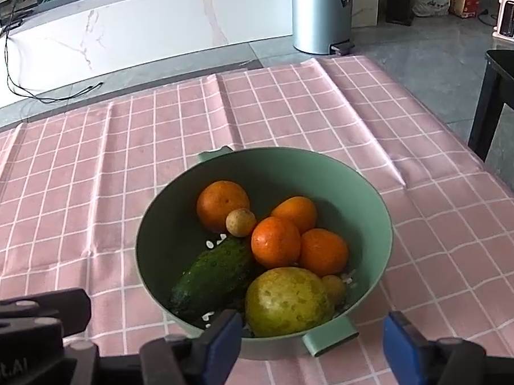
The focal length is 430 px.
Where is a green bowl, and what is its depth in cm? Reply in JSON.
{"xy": [376, 211], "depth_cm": 34.9}
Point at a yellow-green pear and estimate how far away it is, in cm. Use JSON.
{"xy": [287, 302], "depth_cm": 29.9}
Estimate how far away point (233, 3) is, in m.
1.632
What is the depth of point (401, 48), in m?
1.748
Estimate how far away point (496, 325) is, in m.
0.347
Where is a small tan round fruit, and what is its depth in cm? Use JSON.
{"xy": [239, 222], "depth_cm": 34.8}
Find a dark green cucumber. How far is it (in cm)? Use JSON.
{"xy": [213, 275], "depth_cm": 30.7}
